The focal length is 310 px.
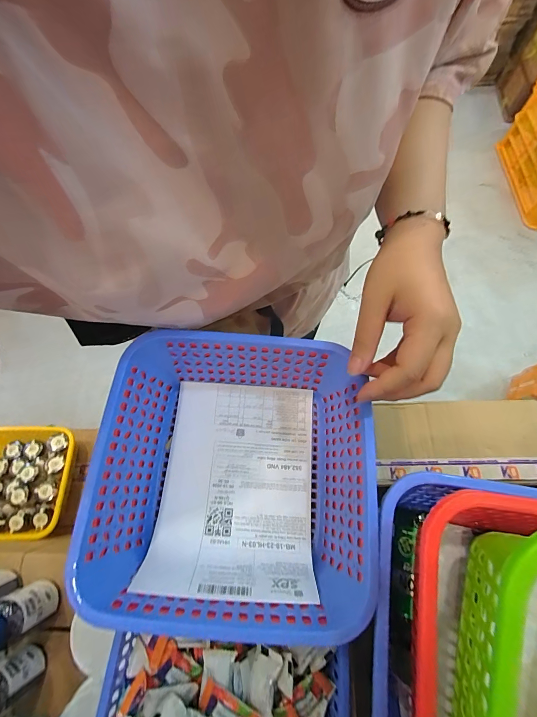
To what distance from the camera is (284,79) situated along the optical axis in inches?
6.29

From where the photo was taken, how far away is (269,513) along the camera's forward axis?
305 mm

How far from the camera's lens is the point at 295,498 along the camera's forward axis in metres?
0.310

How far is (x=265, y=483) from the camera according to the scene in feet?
1.032

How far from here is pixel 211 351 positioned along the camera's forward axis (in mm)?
302

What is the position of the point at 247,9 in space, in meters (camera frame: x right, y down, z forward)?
(-0.010, -0.161, 0.144)

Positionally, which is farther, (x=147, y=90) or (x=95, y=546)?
(x=95, y=546)

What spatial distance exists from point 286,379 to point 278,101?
9.12 inches

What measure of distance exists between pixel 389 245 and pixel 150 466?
0.989ft

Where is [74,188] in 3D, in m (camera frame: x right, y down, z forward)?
(-0.099, -0.086, 0.158)

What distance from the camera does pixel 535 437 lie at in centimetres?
42.9

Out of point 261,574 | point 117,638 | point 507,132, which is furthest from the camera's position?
point 507,132

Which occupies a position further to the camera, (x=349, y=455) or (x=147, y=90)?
(x=349, y=455)

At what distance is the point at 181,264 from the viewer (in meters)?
0.217

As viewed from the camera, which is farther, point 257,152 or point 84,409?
point 84,409

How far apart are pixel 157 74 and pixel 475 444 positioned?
0.506 m

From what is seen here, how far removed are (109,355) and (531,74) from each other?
237.5 cm

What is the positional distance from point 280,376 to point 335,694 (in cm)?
30.6

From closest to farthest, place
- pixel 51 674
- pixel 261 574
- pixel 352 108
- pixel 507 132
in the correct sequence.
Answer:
pixel 352 108 → pixel 261 574 → pixel 51 674 → pixel 507 132

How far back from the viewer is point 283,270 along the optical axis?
0.256m

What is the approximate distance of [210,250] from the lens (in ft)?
0.738

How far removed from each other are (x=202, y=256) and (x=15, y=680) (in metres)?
0.652

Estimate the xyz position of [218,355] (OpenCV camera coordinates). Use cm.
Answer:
(-4.9, -0.3, 30.8)
